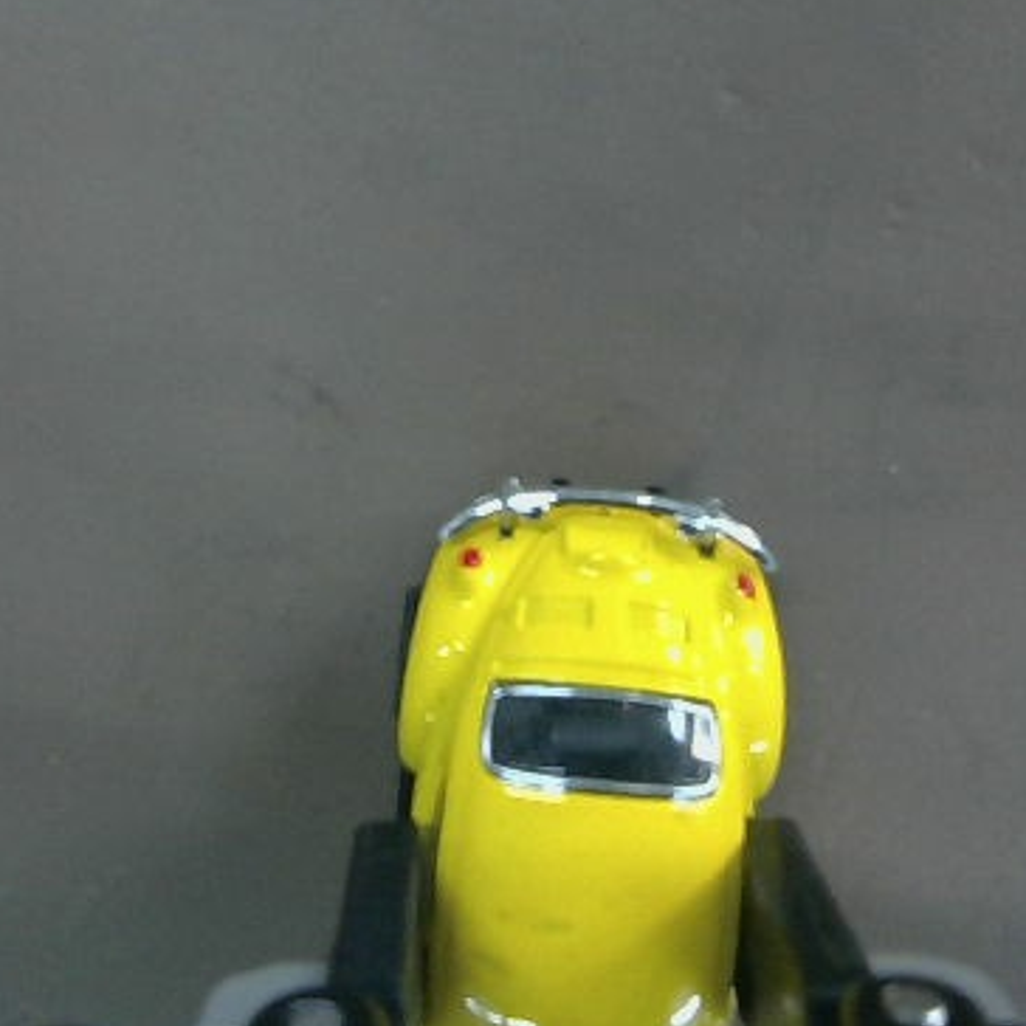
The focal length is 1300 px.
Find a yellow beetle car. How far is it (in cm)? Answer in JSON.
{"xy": [593, 675], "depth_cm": 14.4}
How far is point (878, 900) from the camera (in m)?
0.181
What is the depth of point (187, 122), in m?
0.166
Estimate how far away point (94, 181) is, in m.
0.168
